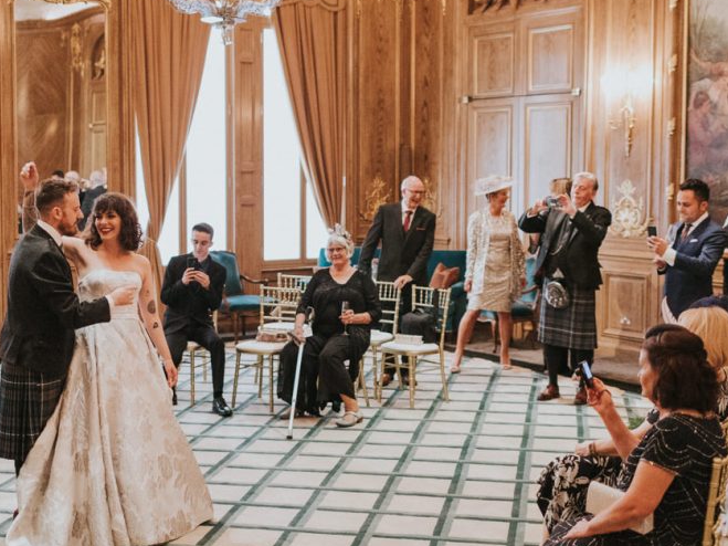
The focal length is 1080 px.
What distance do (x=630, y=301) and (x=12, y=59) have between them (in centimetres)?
540

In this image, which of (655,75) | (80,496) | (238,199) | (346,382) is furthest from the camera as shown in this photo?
(238,199)

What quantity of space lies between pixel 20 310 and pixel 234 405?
117 inches

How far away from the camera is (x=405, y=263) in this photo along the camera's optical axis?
26.2 feet

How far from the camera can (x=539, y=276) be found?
7.37 meters

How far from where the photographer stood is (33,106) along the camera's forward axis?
895 cm

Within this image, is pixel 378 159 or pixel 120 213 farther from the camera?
pixel 378 159

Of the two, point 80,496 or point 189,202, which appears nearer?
point 80,496

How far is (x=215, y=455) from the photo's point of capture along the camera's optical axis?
5896 millimetres

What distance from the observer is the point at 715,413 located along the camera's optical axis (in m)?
3.09

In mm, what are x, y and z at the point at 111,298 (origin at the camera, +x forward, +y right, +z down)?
(4275, -1009, 103)

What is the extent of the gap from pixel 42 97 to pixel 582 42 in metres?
4.60

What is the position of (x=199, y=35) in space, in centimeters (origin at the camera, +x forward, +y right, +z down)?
(959, -148, -213)

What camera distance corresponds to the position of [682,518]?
9.91 ft

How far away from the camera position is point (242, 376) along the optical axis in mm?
8141

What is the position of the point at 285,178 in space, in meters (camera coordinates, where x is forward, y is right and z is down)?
(10.41, -0.76, -0.92)

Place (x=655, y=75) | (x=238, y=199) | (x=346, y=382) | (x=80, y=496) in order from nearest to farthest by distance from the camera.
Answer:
(x=80, y=496)
(x=346, y=382)
(x=655, y=75)
(x=238, y=199)

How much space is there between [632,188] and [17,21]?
17.0ft

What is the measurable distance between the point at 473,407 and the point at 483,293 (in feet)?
3.87

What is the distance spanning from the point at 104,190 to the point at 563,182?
3824 millimetres

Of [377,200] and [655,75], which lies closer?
[655,75]

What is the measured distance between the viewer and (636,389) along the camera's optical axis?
7682 mm

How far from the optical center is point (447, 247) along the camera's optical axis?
34.2 feet
